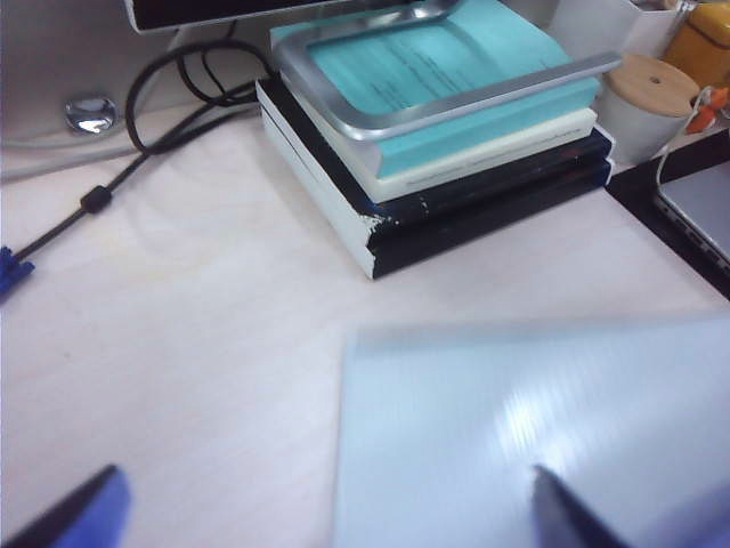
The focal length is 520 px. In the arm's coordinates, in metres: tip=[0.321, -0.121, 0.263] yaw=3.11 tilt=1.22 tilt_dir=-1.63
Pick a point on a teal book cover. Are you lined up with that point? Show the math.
Teal book cover: at (439, 71)
Going straight down, the gripper lands: below the image
Gap right in the image ≈ 0.070 m
Gap up in the image ≈ 0.400 m
Image right, in the arm's axes = (cos(yaw), sin(yaw)) = (cos(3.11), sin(3.11)) = (-1.000, 0.032)
Image up, in the arm's axes = (-sin(yaw), cos(yaw)) = (-0.032, -1.000)
Move = gap right × image right + gap up × image up = 0.070 × (-1.000, 0.032) + 0.400 × (-0.032, -1.000) = (-0.083, -0.398) m
Goal = tip + move = (0.321, -0.121) + (-0.083, -0.398) = (0.238, -0.519) m
Length of the move = √((-0.083)² + (-0.398)²) = 0.407 m
Lined up (within 0.02 m)? 0.407 ≥ 0.02, so no
